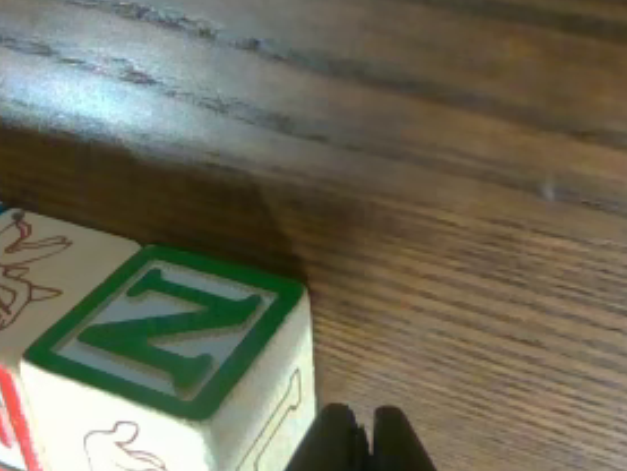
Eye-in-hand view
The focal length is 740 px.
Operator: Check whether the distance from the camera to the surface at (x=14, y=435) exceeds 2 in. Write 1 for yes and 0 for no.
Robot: 1
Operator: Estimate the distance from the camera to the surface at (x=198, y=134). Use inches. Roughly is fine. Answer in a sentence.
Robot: Along the camera's viewing axis, the surface at (x=198, y=134) is 4 in out.
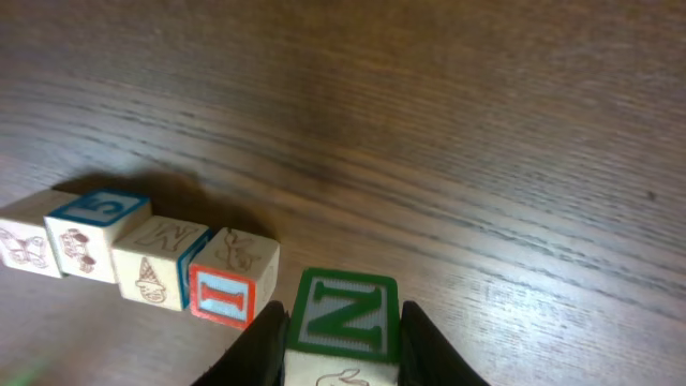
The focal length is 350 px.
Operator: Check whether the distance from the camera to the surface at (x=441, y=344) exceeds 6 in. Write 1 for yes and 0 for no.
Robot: 0
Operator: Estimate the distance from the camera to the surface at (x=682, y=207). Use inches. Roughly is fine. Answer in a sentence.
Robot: Along the camera's viewing axis, the surface at (x=682, y=207) is 5 in out.
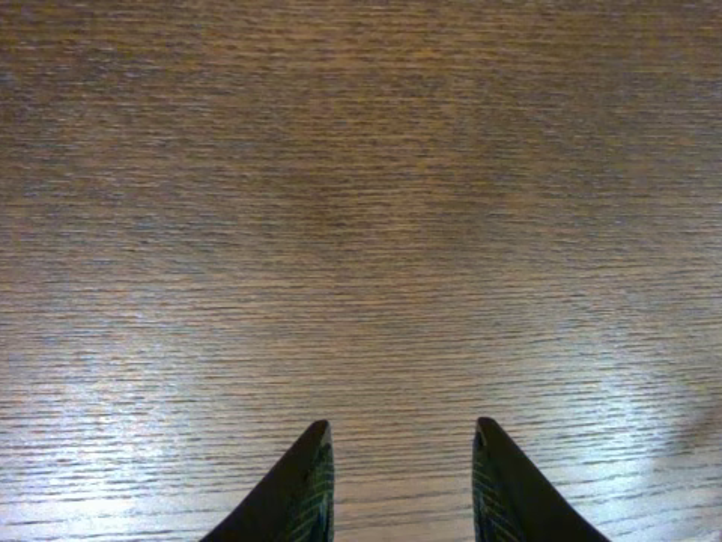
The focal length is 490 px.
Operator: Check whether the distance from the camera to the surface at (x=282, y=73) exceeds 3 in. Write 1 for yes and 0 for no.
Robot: 1
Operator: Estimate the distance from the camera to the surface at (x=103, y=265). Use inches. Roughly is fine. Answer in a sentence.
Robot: Along the camera's viewing axis, the surface at (x=103, y=265) is 5 in out.
